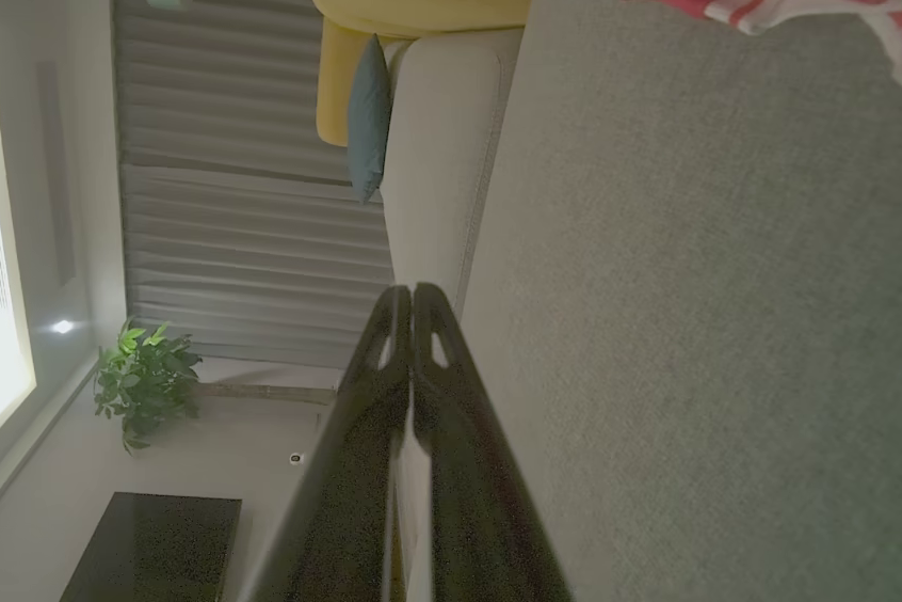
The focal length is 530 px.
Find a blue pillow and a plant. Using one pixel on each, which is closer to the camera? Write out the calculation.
Blue pillow: at (370, 91), depth ≈ 176.5 cm
Plant: at (147, 379), depth ≈ 353.6 cm
Compare the depths: 176.5 < 353.6
Closer to the camera: blue pillow
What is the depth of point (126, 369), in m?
3.481
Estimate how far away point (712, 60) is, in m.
0.179
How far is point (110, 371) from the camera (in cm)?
348.3
